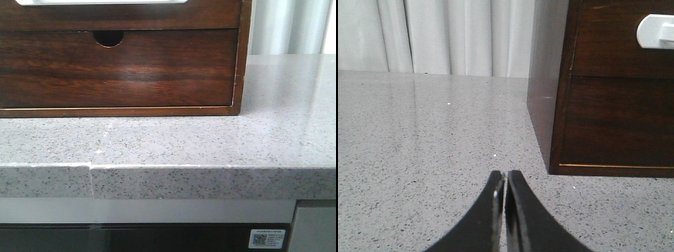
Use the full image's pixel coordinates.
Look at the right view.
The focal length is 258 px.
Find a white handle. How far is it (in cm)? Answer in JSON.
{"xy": [655, 31], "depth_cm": 24.0}
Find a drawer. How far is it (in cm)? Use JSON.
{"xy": [624, 39], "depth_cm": 24.7}
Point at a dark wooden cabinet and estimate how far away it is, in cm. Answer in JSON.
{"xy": [545, 94], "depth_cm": 32.5}
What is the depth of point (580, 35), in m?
0.245
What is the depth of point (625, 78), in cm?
26.0
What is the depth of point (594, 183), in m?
0.287
